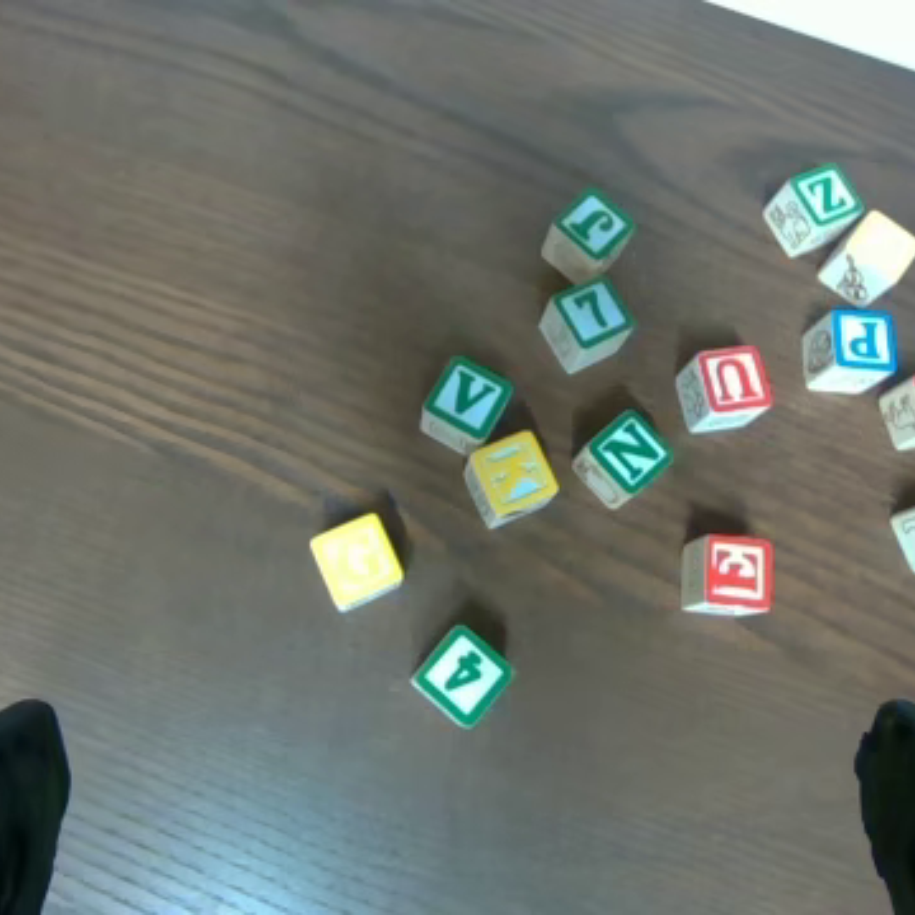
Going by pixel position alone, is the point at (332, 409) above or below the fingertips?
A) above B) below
A
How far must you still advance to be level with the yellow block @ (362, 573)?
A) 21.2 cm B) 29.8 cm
A
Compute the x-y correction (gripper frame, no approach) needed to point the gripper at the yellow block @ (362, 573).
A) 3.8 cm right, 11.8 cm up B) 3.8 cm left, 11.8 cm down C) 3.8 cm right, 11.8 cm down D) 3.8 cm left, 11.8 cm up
B
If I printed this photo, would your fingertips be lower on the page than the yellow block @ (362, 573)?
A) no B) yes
B
